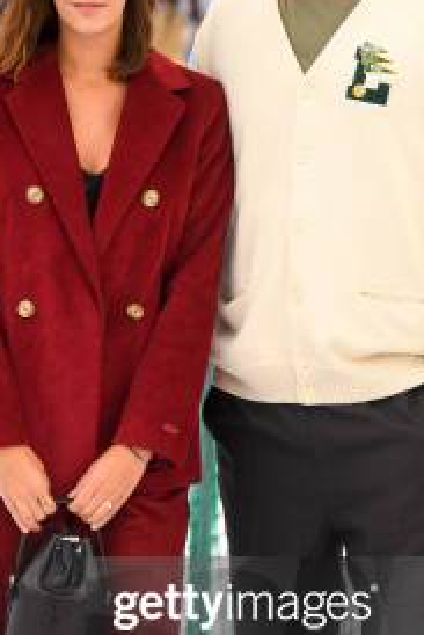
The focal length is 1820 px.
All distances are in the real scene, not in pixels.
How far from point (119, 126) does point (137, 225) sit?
0.15 m

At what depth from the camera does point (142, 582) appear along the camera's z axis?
8.89ft

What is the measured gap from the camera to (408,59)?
2654 mm

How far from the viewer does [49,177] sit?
103 inches

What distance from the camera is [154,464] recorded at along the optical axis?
268 cm

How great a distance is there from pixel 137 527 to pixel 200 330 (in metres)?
0.31

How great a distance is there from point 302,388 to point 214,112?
426 millimetres

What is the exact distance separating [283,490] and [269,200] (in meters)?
0.44

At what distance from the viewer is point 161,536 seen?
2.71 meters

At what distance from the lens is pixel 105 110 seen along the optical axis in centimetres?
273

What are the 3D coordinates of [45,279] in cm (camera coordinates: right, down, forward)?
(-24, -5, 262)

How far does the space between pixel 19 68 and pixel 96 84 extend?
12cm

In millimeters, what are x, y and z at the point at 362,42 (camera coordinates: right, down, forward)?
(219, -398, 2670)

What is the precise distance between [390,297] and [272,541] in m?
0.42

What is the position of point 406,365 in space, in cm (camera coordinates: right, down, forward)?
(29, 7, 270)

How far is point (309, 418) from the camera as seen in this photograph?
271cm

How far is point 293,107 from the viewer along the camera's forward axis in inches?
106

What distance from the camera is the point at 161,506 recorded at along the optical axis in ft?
8.86
